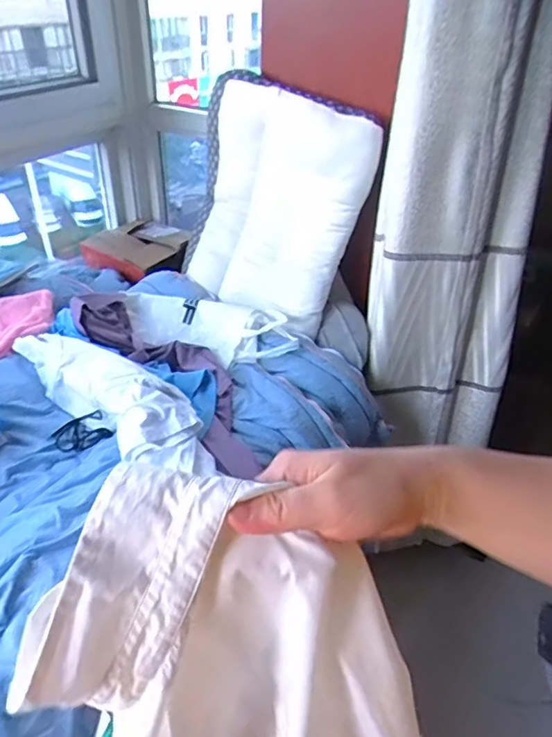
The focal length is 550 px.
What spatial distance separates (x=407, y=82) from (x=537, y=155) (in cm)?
28.7

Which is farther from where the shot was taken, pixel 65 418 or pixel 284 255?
pixel 284 255

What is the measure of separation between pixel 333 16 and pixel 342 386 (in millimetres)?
764

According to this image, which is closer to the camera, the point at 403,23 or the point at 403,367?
the point at 403,23

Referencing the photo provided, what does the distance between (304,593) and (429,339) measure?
1.080m

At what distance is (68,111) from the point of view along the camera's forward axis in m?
1.493

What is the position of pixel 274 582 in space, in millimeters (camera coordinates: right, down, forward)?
(-1, 118, 302)

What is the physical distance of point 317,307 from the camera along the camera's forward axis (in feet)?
4.162

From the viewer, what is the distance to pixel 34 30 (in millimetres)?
1336

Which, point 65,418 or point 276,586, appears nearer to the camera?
point 276,586

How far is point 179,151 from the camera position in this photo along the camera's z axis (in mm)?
1572

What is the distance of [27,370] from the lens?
113.9cm

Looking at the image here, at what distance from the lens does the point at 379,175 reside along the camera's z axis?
115.5cm

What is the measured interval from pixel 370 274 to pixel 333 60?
0.463 m

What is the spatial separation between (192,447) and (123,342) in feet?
1.181

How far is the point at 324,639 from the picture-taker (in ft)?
1.028

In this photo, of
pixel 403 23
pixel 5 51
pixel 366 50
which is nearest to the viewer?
pixel 403 23

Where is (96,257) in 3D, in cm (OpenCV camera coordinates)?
(-50.0, -31.0, 152.3)

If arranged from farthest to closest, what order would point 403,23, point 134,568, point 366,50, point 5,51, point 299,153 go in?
point 5,51 > point 299,153 > point 366,50 > point 403,23 > point 134,568

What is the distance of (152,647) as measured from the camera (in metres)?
0.290

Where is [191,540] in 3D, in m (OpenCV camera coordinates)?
(-0.044, 0.091, 0.288)

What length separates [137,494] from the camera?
0.290 meters

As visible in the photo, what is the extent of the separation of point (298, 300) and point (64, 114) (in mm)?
836
